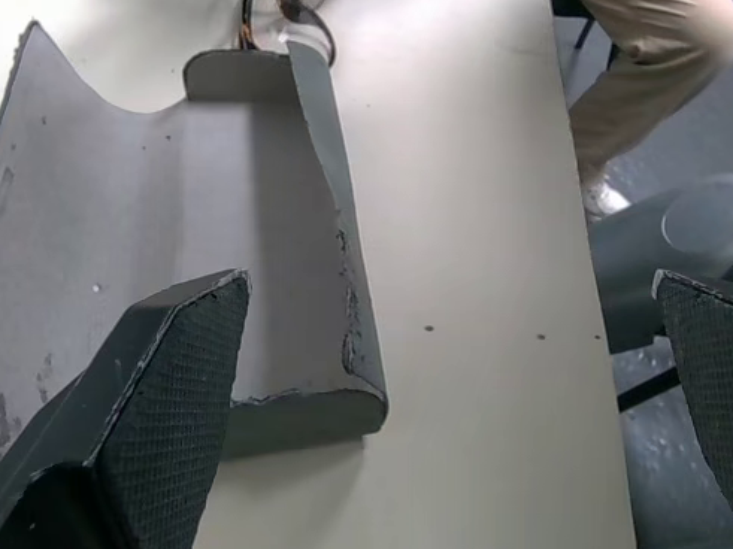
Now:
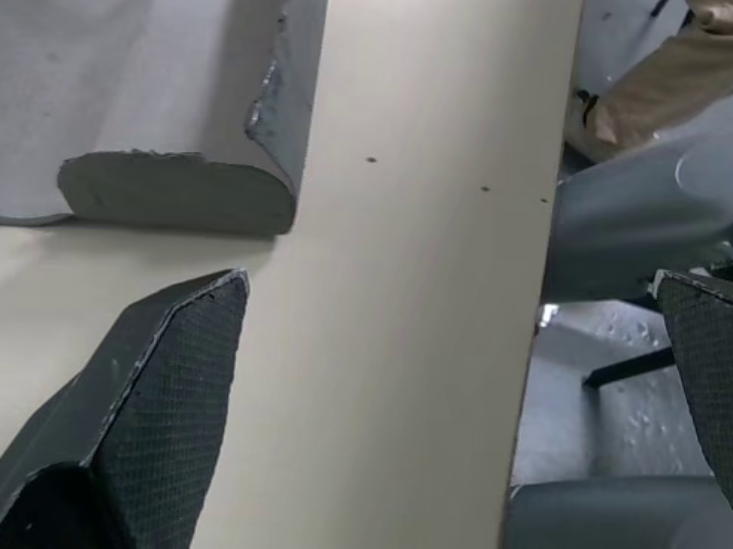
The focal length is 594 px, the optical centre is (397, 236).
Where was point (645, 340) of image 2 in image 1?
[643, 363]
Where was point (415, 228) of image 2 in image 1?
[491, 395]
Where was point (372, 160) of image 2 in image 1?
[430, 328]
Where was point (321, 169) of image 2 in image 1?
[387, 352]
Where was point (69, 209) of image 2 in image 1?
hidden
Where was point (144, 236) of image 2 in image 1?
[241, 466]
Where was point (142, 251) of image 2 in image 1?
[244, 483]
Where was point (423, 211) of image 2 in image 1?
[492, 374]
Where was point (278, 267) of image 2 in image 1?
[379, 465]
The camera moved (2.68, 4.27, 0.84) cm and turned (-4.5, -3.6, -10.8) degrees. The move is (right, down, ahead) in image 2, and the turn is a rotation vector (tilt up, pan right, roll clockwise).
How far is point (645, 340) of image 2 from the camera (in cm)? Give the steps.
Same point in image 1: (643, 363)
Lens distortion: small
With the camera's turn undone = (643, 363) rotated by (4.5, 3.6, 10.8) degrees = (659, 365)
Disparity in y = 365 - 340 = 25 px
Pixels from centre = 365 - 236 = 129 px
Depth = (focal length * move down - pixels from centre * move ahead) / disparity = (594 * 4.27 - 129 * 0.84) / 25 = (2536.38 - 108.36) / 25 = 2428.02 / 25 = 97.1 cm
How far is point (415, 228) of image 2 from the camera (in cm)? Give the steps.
Same point in image 1: (491, 395)
Lens distortion: small
With the camera's turn undone = (491, 395) rotated by (4.5, 3.6, 10.8) degrees = (500, 366)
Disparity in y = 366 - 228 = 138 px
Pixels from centre = 366 - 236 = 130 px
Depth = (focal length * move down - pixels from centre * move ahead) / disparity = (594 * 4.27 - 130 * 0.84) / 138 = (2536.38 - 109.2) / 138 = 2427.18 / 138 = 17.6 cm
